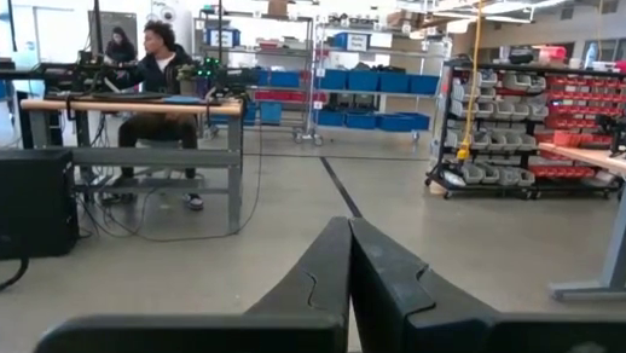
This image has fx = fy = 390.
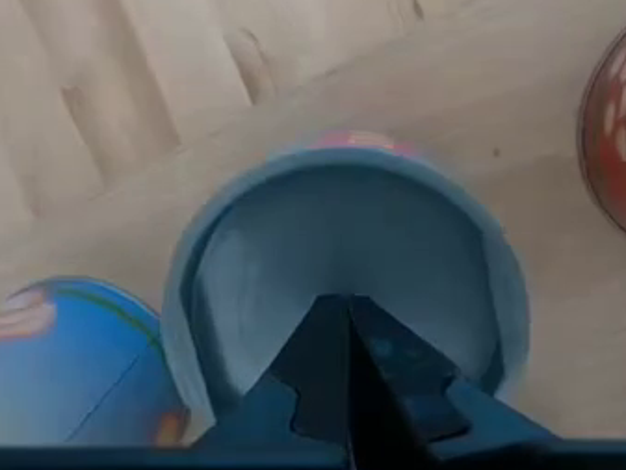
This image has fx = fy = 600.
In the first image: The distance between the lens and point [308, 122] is 550 centimetres.
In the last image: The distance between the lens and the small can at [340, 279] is 11 centimetres.
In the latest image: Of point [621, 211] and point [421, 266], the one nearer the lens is point [421, 266].
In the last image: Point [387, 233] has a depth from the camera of 10 centimetres.
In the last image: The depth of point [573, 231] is 16 centimetres.
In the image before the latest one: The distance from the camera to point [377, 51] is 554 centimetres.
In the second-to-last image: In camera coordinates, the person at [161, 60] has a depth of 310 centimetres.
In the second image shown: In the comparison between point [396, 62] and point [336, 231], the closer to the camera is point [336, 231].
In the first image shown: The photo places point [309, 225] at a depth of 285 centimetres.
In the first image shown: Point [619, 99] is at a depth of 397 centimetres.
